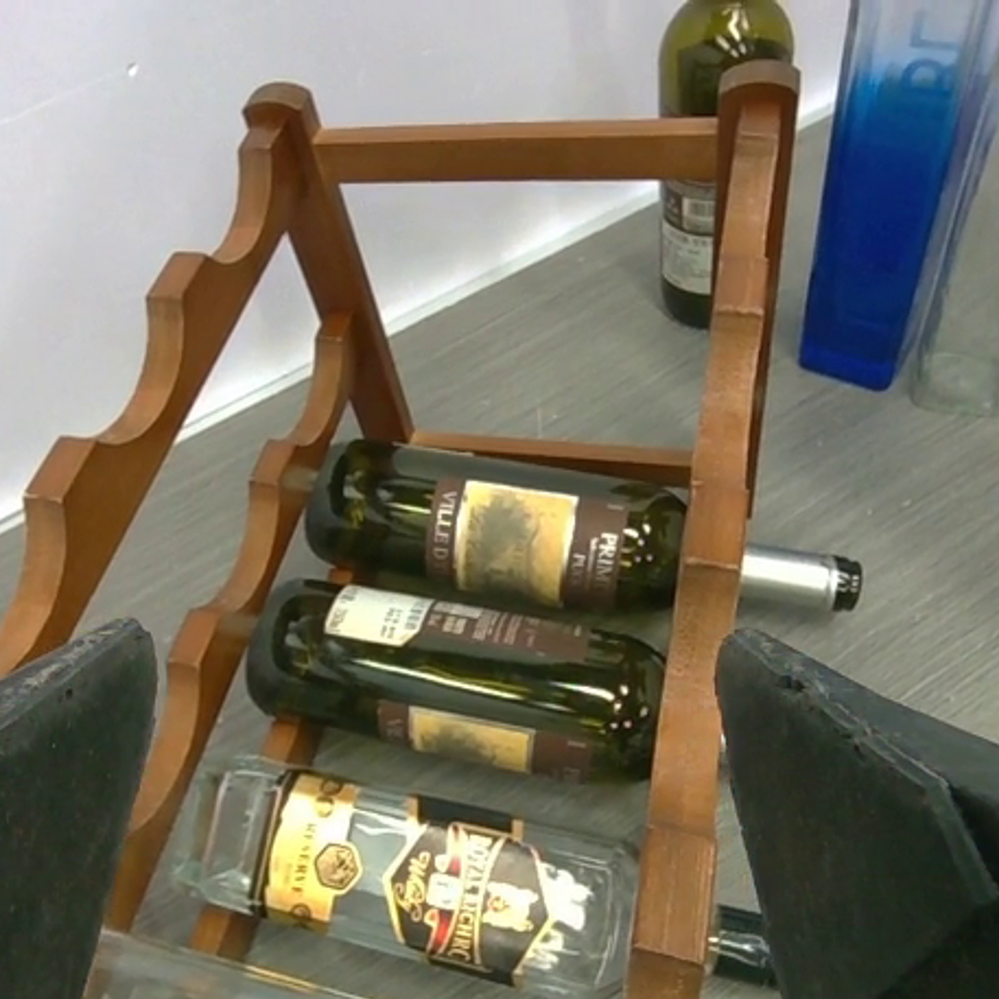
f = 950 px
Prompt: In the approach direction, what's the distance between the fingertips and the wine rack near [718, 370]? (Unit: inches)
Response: approx. 5.6in

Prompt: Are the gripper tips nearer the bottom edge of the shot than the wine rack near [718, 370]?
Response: yes

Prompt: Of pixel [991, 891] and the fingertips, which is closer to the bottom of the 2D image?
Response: pixel [991, 891]

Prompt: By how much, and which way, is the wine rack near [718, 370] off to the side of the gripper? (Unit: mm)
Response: right 86mm

